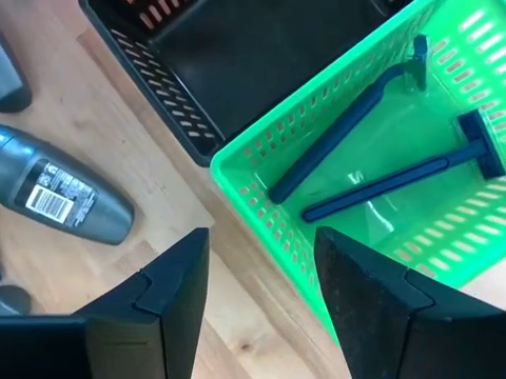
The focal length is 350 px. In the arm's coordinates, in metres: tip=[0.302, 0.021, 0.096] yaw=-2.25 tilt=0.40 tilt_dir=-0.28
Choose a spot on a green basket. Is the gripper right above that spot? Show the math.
Green basket: pixel (491, 237)
Spot straight below the gripper: (279, 226)
Gap right in the image ≈ 0.099 m
Gap up in the image ≈ -0.003 m
Image right, in the arm's axes = (cos(yaw), sin(yaw)) = (cos(-2.25), sin(-2.25)) = (-0.628, -0.778)
Image up, in the arm's axes = (-sin(yaw), cos(yaw)) = (0.778, -0.628)
Move = gap right * image right + gap up * image up = 0.099 * (-0.628, -0.778) + (-0.003) * (0.778, -0.628) = (-0.065, -0.075) m
New position = tip + move = (0.302, 0.021) + (-0.065, -0.075) = (0.237, -0.054) m
Length of the move = sqrt((-0.065)^2 + (-0.075)^2) = 0.099 m
Lined up (within 0.02 m)? 0.099 >= 0.02, so no
